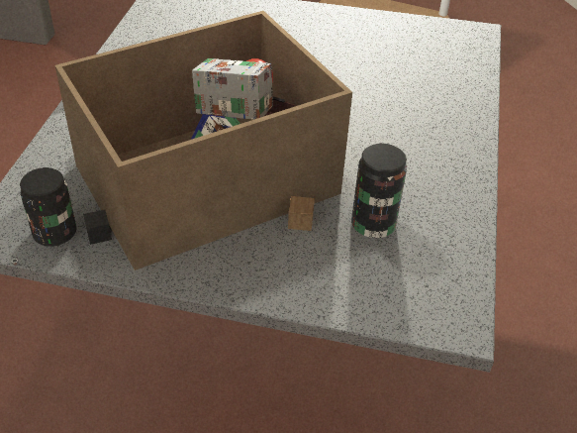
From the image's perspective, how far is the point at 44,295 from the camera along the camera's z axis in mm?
2187

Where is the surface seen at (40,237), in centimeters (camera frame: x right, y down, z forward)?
(-41.2, 3.4, 121.9)

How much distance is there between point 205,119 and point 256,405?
0.891 m

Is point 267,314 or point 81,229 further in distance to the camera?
point 81,229

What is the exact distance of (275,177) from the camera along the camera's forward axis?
1.241 m

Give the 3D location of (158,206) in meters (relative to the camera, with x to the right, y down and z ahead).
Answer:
(-0.200, -0.015, 1.145)

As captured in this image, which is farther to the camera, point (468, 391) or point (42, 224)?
point (468, 391)

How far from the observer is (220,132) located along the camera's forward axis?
1.121 metres

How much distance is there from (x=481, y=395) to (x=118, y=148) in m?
1.191

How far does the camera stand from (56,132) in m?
1.463

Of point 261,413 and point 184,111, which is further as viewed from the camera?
point 261,413

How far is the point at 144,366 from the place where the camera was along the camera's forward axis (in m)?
2.024

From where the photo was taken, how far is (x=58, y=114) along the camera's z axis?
1.505m

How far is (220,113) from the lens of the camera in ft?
4.173

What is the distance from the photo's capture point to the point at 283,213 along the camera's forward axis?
1311 mm

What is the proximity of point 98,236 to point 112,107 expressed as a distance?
252mm

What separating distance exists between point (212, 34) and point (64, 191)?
1.318ft

